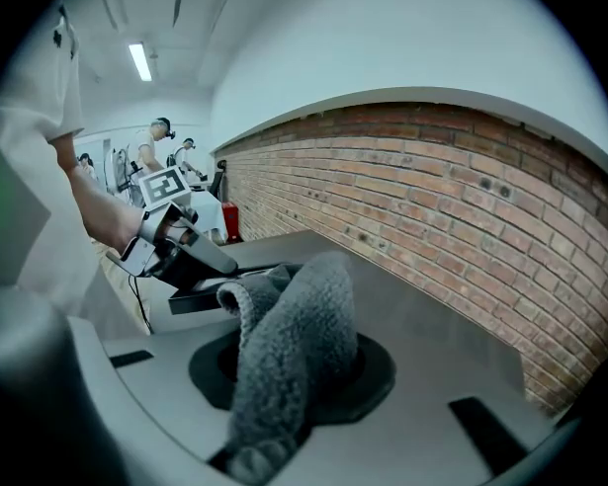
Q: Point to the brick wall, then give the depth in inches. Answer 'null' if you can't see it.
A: [429, 200], 17.3 inches
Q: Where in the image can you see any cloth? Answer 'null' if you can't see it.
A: [301, 307]
